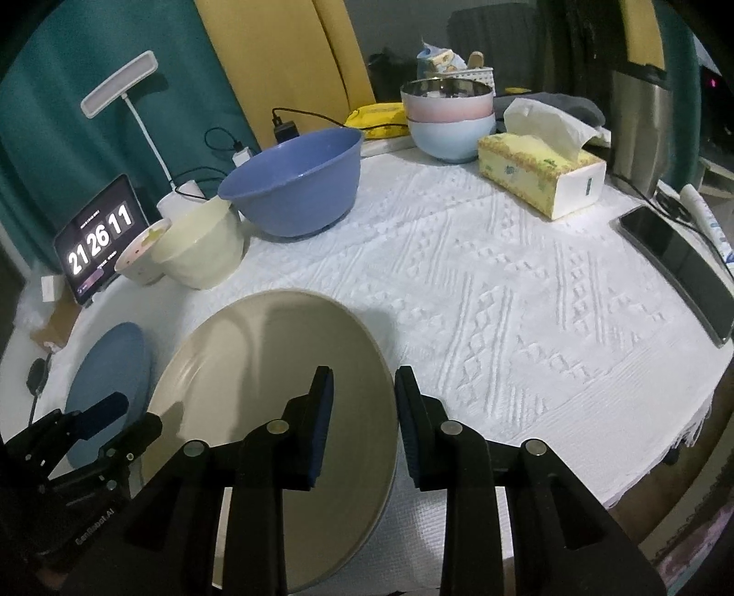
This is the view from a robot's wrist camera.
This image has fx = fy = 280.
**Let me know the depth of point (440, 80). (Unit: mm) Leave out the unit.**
292

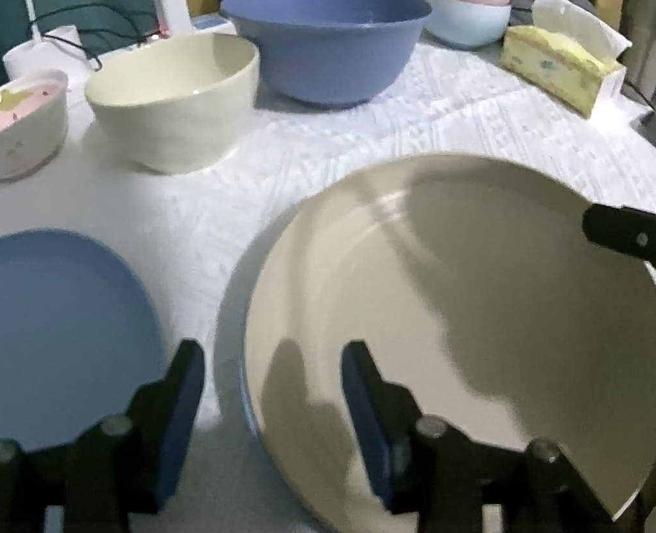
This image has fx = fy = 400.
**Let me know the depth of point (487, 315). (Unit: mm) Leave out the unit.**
179

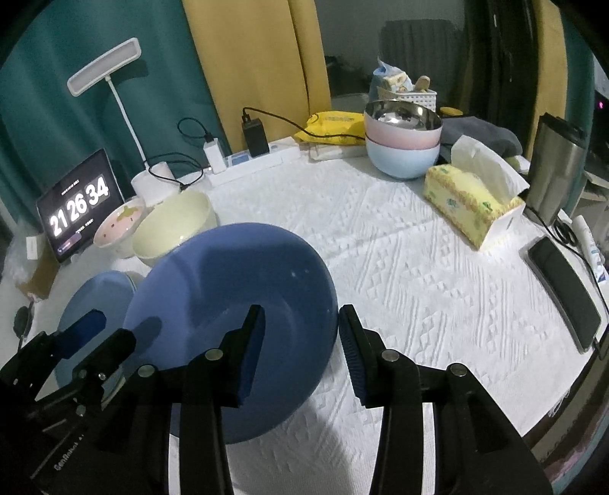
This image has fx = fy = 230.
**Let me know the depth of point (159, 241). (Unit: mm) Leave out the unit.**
289

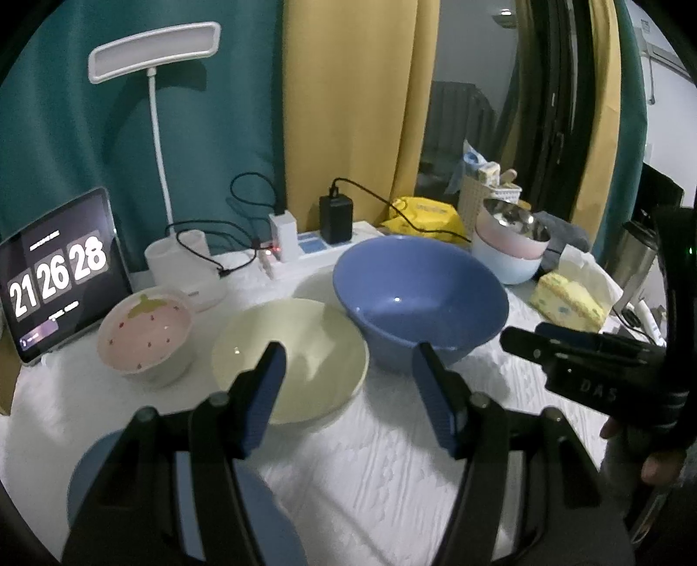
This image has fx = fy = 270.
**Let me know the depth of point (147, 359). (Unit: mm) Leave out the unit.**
230

